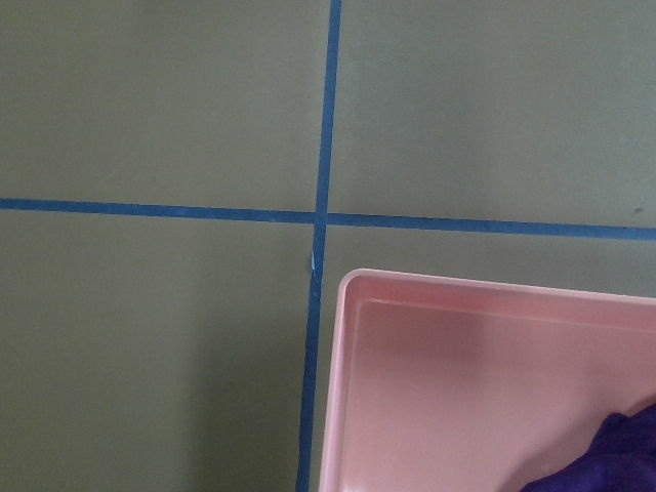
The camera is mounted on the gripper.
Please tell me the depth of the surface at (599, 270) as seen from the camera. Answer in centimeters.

38.1 cm

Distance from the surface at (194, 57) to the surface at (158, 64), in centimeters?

3.4 cm

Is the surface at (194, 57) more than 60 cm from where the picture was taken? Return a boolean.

False

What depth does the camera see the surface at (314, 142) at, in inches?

16.4 in

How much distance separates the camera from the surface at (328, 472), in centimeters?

28.5 cm

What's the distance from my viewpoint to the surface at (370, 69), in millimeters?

426 mm

